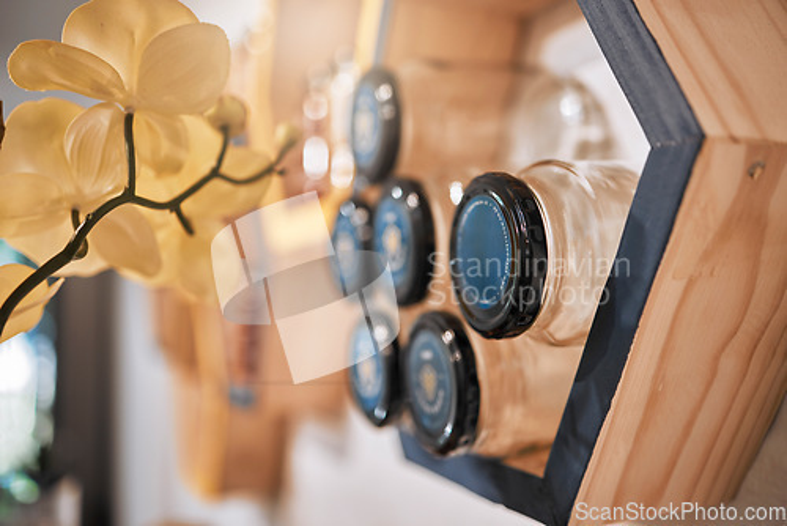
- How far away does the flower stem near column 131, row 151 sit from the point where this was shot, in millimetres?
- The camera is 382 millimetres from the flower stem near column 131, row 151.
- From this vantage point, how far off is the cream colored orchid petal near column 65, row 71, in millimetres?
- Its depth is about 371 millimetres.
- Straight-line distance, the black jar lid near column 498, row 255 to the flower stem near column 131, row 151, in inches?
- It's about 5.6 inches.
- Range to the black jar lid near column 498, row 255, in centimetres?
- Looks like 39.4 centimetres.
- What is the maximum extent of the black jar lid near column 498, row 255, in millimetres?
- Roughly 62 millimetres.
